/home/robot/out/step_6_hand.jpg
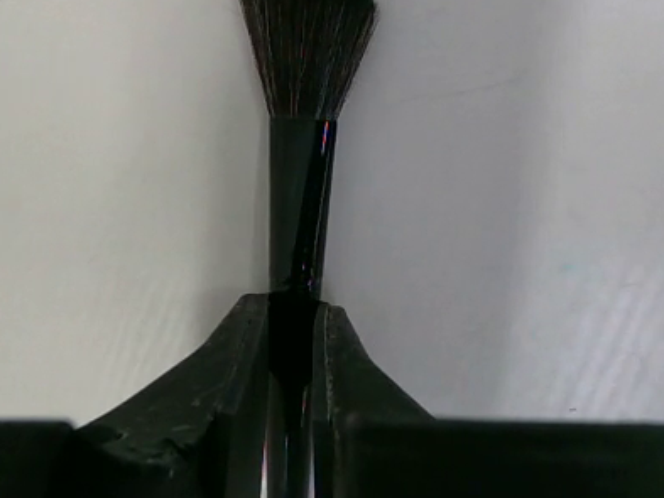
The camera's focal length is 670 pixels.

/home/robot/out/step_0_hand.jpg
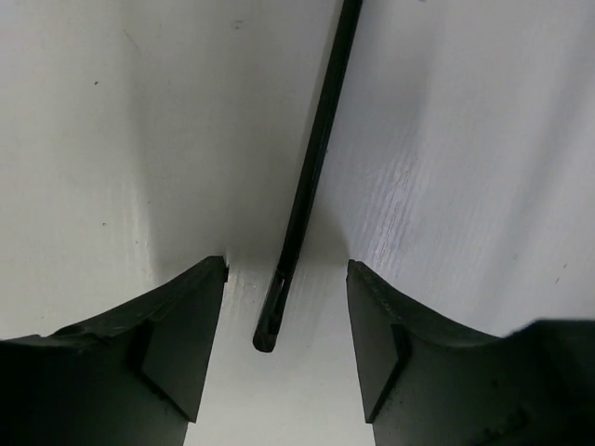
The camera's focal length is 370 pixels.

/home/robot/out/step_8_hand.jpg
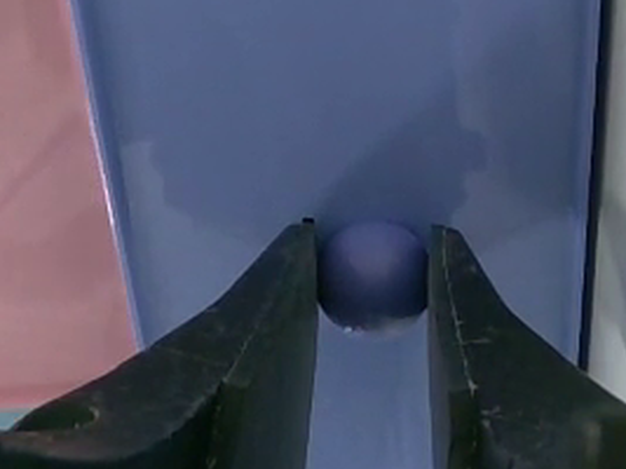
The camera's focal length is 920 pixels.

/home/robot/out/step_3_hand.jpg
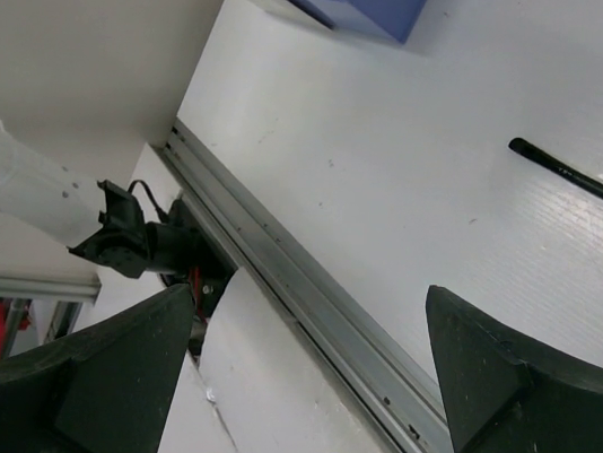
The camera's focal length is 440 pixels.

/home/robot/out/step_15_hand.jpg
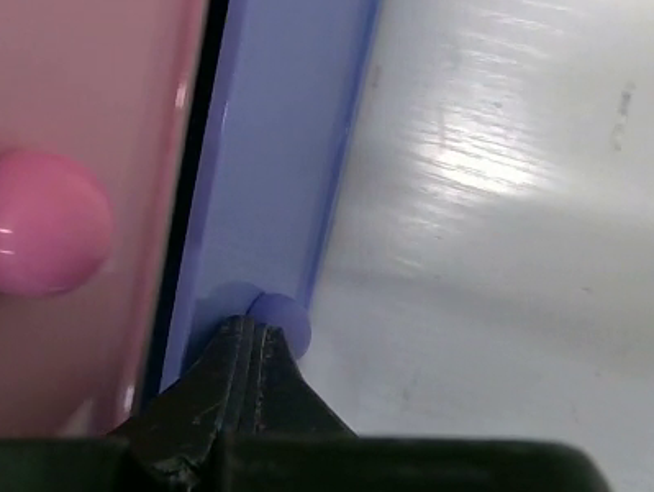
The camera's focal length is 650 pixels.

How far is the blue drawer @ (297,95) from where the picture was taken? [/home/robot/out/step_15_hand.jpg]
0.146 meters.
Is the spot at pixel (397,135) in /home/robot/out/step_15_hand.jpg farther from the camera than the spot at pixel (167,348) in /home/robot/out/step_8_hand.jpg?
Yes.
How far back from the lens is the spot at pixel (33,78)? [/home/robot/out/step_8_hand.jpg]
0.158 meters.
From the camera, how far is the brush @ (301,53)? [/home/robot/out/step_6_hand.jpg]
0.132 meters.
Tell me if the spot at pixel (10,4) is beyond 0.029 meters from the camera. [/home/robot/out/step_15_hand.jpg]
Yes.
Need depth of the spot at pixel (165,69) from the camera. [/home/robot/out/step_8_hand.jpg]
0.137 meters.
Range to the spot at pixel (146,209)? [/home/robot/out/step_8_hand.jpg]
0.148 meters.
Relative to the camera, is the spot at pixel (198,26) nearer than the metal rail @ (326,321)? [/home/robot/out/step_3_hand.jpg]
No.
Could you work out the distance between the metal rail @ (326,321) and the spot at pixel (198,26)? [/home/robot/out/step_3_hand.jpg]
0.566 meters.
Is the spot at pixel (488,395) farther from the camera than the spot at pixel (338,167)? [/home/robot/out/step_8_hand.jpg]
No.
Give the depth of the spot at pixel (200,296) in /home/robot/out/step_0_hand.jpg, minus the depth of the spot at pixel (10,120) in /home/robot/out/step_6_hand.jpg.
-0.029 meters.
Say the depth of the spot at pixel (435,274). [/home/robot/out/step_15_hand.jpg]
0.187 meters.
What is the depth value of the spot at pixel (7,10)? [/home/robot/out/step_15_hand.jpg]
0.072 meters.
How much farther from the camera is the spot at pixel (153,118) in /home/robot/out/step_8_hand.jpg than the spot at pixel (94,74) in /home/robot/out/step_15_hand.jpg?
0.053 meters.
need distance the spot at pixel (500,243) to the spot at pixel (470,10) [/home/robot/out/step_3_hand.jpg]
0.189 meters.
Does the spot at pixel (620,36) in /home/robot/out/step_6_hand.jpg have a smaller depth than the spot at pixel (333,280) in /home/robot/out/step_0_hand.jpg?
Yes.
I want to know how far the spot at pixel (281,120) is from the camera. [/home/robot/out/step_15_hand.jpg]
0.141 meters.
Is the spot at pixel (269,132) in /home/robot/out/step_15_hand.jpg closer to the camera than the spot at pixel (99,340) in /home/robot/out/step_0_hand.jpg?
No.
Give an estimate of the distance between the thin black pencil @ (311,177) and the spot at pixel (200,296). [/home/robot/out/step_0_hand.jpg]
0.060 meters.
